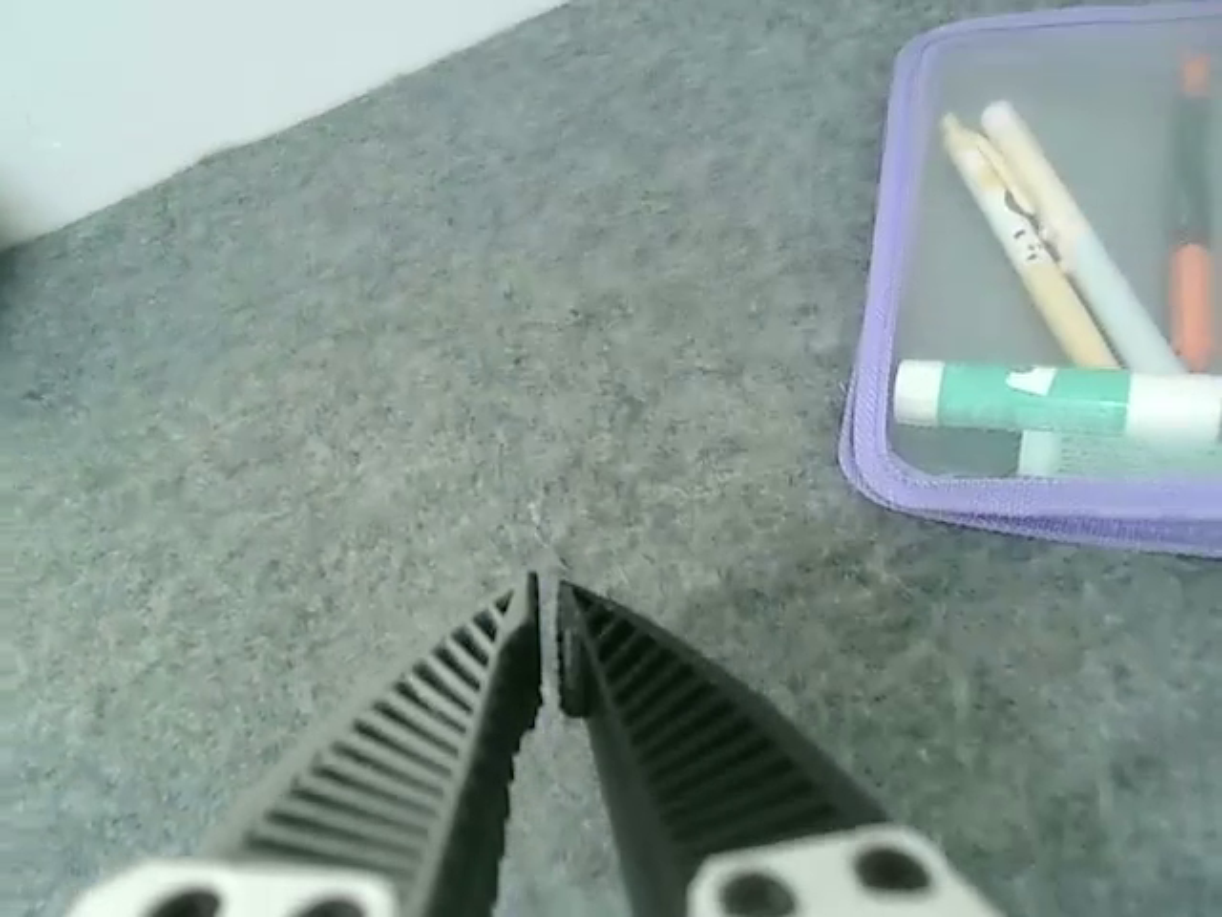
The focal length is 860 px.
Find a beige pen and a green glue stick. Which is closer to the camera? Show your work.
Beige pen: pixel (1012, 220), depth: about 30.6 cm
Green glue stick: pixel (978, 396), depth: about 26.1 cm
Comparison: 26.1 < 30.6
Answer: green glue stick
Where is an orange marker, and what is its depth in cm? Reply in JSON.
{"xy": [1190, 218], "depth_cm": 28.9}
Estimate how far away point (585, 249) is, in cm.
35.5
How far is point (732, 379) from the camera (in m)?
0.30
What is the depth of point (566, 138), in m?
0.40
